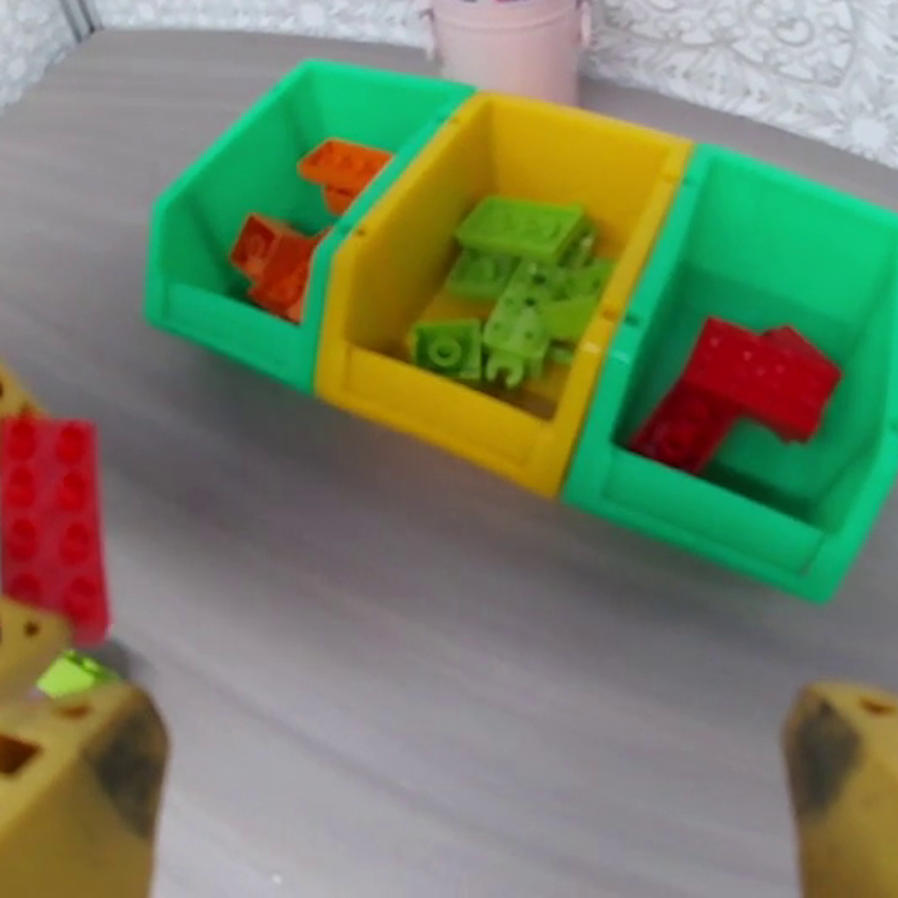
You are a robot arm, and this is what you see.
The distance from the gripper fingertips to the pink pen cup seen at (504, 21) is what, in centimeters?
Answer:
36.5
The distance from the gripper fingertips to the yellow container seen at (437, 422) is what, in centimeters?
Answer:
21.3
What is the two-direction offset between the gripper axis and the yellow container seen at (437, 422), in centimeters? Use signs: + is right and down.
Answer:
(-2.1, 6.7)
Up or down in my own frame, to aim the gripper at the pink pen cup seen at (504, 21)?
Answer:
up
